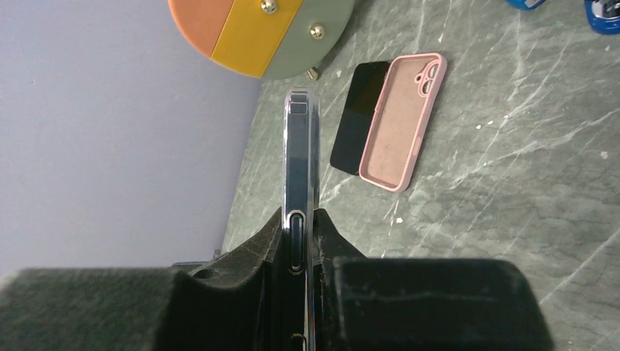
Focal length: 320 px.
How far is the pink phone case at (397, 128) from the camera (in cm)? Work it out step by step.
True size ≈ 15.3 cm
Opposite edges: (379, 186), (421, 54)
Apparent size = sqrt((421 - 379)^2 + (186 - 54)^2) = 139 px
Depth = focal length * true size / apparent size = 320 * 15.3 / 139 = 35.2 cm
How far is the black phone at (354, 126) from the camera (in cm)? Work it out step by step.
True size ≈ 14.7 cm
Opposite edges: (342, 171), (373, 62)
Apparent size = sqrt((373 - 342)^2 + (171 - 62)^2) = 113 px
Depth = focal length * true size / apparent size = 320 * 14.7 / 113 = 41.6 cm
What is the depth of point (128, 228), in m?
0.692
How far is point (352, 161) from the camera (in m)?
0.415
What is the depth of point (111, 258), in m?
0.686
